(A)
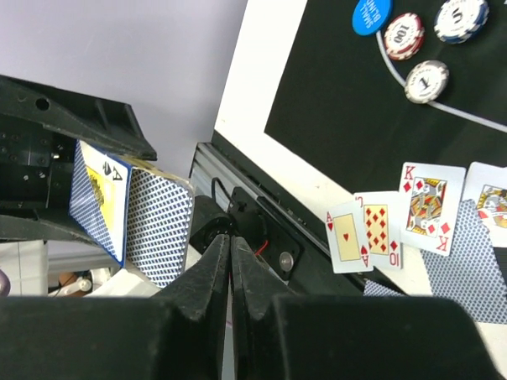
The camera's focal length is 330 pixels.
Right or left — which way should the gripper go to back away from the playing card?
Left

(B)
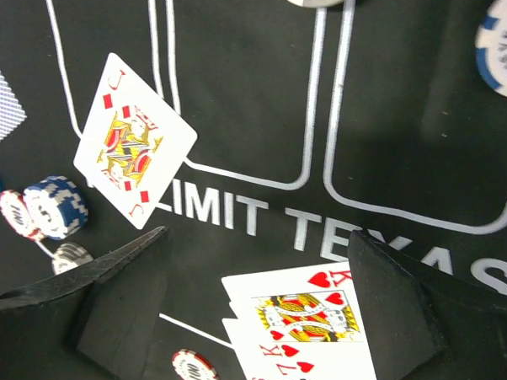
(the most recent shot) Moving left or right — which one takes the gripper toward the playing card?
Left

